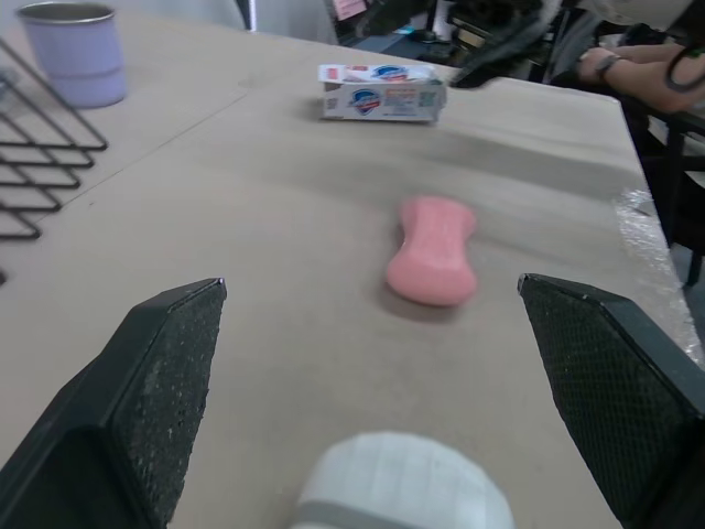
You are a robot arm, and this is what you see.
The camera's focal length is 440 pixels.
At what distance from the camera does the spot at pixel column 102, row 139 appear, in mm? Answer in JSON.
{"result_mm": 377}
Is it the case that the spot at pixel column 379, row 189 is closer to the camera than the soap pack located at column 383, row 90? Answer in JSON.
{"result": true}
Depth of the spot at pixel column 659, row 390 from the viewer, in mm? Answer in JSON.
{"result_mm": 61}
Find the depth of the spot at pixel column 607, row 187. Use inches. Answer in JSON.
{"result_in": 15.3}
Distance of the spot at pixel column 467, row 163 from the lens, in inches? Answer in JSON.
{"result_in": 15.9}
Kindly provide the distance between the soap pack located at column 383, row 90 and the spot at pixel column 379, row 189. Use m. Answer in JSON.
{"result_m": 0.130}
